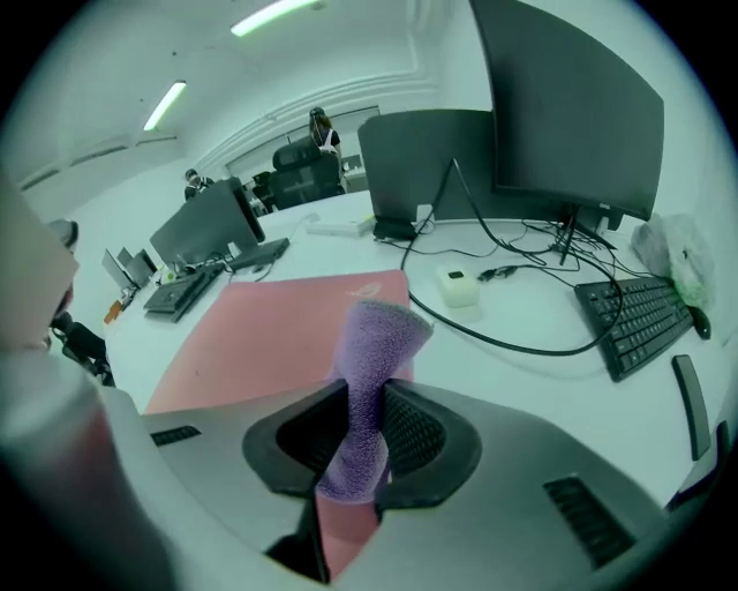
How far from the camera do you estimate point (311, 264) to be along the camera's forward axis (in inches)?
14.71

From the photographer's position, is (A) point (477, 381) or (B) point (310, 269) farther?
(B) point (310, 269)

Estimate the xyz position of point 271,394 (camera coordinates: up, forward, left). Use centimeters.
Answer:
(-11.7, 17.1, 11.1)

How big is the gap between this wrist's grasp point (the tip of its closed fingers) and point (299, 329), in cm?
16.0

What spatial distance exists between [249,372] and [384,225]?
34.4cm

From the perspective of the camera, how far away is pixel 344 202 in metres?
0.78

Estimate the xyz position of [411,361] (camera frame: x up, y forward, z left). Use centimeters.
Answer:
(-7.3, 17.5, -4.6)

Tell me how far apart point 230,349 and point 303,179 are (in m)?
1.13

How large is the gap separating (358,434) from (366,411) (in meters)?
0.02

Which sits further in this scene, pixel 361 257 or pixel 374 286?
pixel 361 257

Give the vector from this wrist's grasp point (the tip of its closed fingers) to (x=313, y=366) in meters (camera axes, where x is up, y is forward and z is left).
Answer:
(-0.033, 0.084, 0.057)

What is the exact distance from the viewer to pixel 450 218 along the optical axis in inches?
14.79

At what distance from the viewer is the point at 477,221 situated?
38.0cm

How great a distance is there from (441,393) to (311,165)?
4.101 feet

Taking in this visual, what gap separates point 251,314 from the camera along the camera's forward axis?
28.3cm

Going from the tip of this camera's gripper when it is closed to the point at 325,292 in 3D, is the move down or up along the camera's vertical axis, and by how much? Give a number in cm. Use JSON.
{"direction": "up", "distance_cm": 5.3}

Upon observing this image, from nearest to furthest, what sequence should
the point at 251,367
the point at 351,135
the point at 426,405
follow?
the point at 426,405 < the point at 251,367 < the point at 351,135

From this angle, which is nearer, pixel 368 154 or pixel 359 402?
pixel 359 402

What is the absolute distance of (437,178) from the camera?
318 mm

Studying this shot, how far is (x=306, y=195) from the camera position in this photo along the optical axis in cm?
103.7

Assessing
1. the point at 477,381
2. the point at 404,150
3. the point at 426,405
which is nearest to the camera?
the point at 426,405

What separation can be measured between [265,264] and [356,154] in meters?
3.34

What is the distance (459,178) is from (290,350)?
0.45 meters

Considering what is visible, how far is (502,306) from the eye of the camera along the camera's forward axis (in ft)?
0.65

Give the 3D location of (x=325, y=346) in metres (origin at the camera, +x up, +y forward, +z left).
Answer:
(-0.067, 0.208, 0.052)

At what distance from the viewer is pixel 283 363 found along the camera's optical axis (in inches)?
7.89

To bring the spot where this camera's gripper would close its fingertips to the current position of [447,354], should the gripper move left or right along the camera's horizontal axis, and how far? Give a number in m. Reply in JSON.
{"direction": "right", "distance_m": 0.093}
